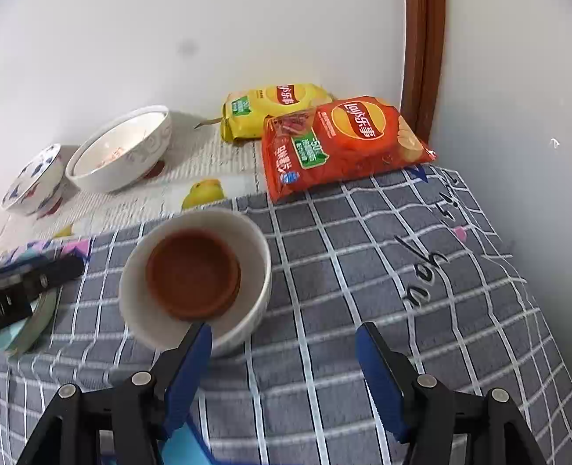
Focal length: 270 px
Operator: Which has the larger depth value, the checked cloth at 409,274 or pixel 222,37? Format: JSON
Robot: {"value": "pixel 222,37"}
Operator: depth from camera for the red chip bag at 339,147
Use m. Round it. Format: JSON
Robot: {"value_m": 0.28}
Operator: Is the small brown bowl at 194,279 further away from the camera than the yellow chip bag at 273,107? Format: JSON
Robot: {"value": false}
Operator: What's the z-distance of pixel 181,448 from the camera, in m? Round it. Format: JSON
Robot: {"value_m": 0.15}
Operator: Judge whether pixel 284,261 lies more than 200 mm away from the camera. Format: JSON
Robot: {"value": true}
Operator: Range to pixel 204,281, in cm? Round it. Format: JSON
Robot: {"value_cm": 20}
